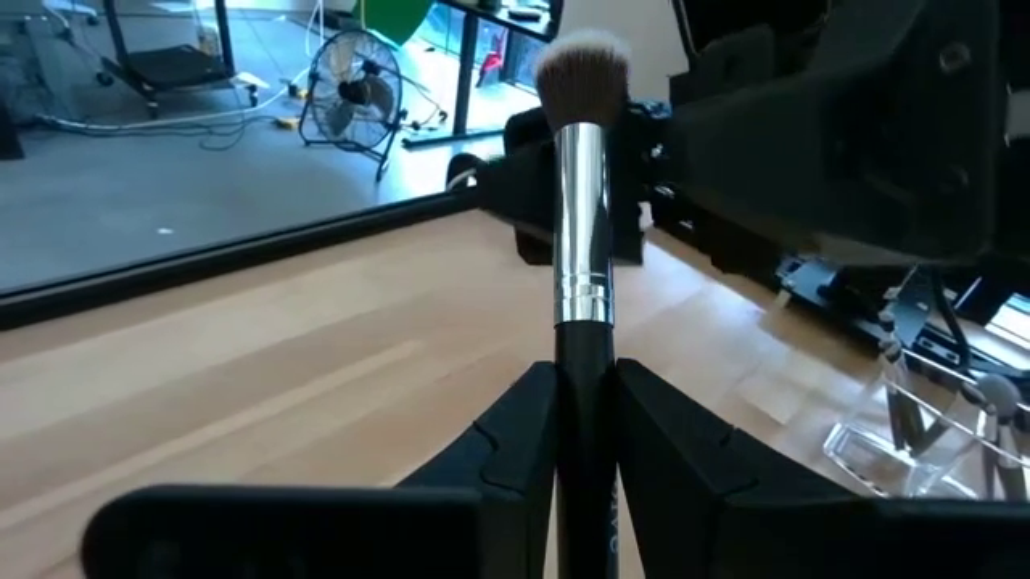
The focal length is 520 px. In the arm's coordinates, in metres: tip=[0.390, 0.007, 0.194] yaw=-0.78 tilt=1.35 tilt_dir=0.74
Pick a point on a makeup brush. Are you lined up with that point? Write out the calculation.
Makeup brush: pixel (581, 225)
Going straight down, the gripper lands at: (568, 385)
Error right in the image ≈ -0.006 m (as if seen from straight overhead; perspective puts the point's pixel right of the landing spot)
Error up in the image ≈ 0.011 m
Image right, in the arm's axes = (cos(yaw), sin(yaw)) = (cos(-0.78), sin(-0.78)) = (0.711, -0.703)
Image up, in the arm's axes = (-sin(yaw), cos(yaw)) = (0.703, 0.711)
Move = error right × image right + error up × image up = -0.006 × (0.711, -0.703) + 0.011 × (0.703, 0.711) = (0.003, 0.012) m
Target = tip + move = (0.390, 0.007) + (0.003, 0.012) = (0.393, 0.019) m
Length of the move = √(0.003² + 0.012²) = 0.012 m
Lined up (within 0.02 m)? 0.012 < 0.02, so yes
